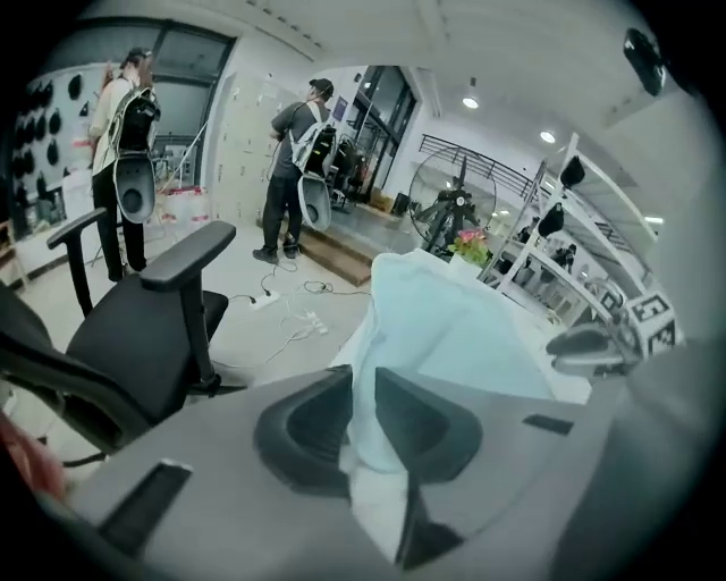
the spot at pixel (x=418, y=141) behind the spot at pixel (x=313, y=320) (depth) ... 4.05 m
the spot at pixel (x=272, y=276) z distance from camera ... 1.36 m
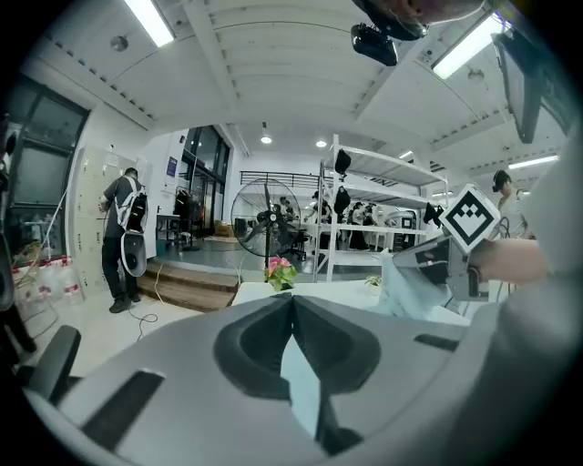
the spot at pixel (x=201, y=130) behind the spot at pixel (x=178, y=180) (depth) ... 0.58 m
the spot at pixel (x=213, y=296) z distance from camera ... 1.41 m
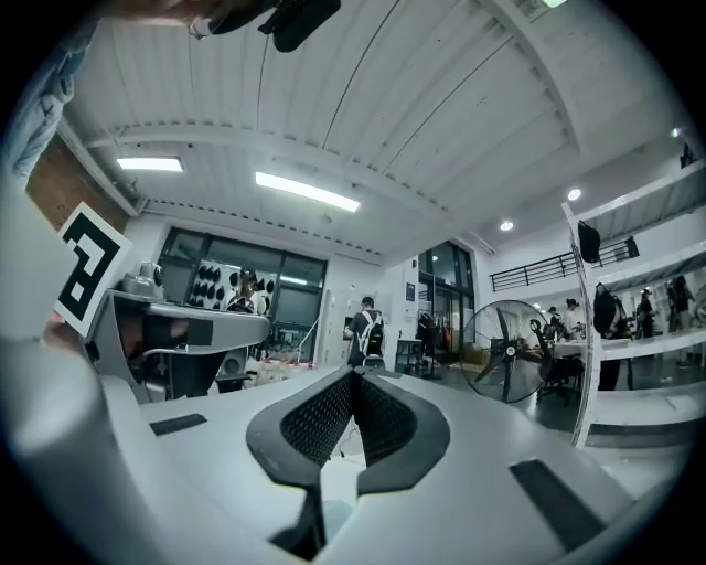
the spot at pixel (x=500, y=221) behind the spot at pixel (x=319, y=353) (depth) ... 1.77 m
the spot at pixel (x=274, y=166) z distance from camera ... 1.65 m
